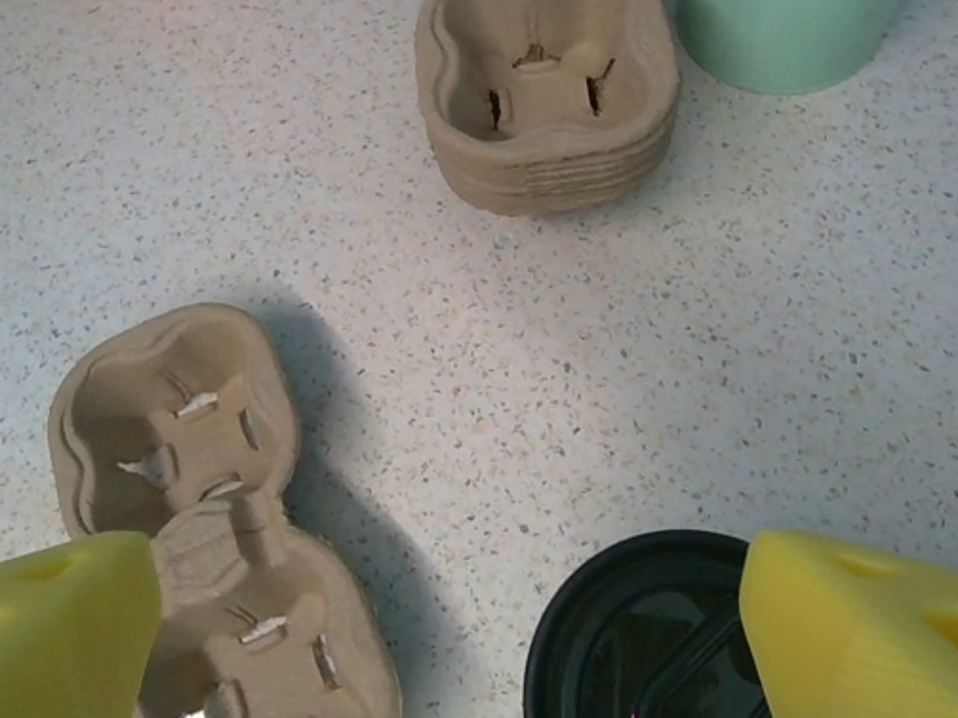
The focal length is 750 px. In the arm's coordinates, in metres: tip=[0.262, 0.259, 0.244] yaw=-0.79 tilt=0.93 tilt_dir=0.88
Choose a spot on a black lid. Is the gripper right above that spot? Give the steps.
Black lid: at (644, 650)
Spot straight below the gripper: (523, 630)
Error right in the picture ≈ 0.035 m
Error up in the picture ≈ -0.009 m
Picture right, in the arm's axes = (cos(yaw), sin(yaw)) = (cos(-0.79), sin(-0.79)) = (0.704, -0.710)
Picture up, in the arm's axes = (-sin(yaw), cos(yaw)) = (0.710, 0.704)
Move = error right × picture right + error up × picture up = 0.035 × (0.704, -0.710) + (-0.009) × (0.710, 0.704) = (0.018, -0.031) m
Goal = tip + move = (0.262, 0.259) + (0.018, -0.031) = (0.280, 0.228) m
Distance to move = √(0.018² + (-0.031)²) = 0.036 m
Lined up (within 0.02 m)? 0.036 ≥ 0.02, so no
